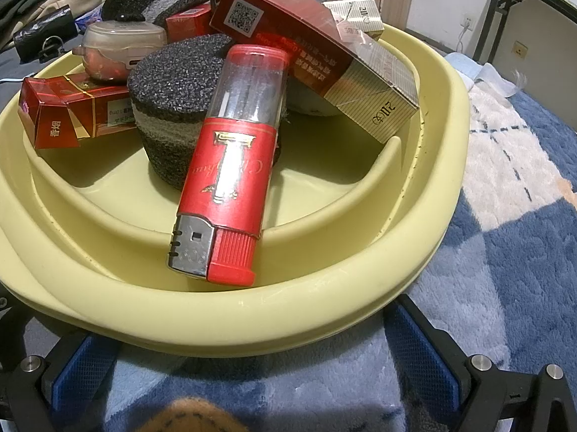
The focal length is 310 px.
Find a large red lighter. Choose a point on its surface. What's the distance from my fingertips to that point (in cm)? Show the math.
Where the fingertips would meet: pixel (257, 299), depth ≈ 12.9 cm
Large red lighter: pixel (220, 210), depth ≈ 6.9 cm
Forward = object depth − fingertip depth = 6.9 − 12.9 = -6.0 cm
Right of the fingertips ≈ -0.9 cm
Down from the fingertips ≈ -3.7 cm
Distance = √(forward² + right² + down²) = √((-6.0)² + (-0.9)² + (-3.7)²) = 7.1 cm
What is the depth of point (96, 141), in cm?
14.1
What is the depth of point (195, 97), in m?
0.092
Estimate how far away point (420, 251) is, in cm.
6.9
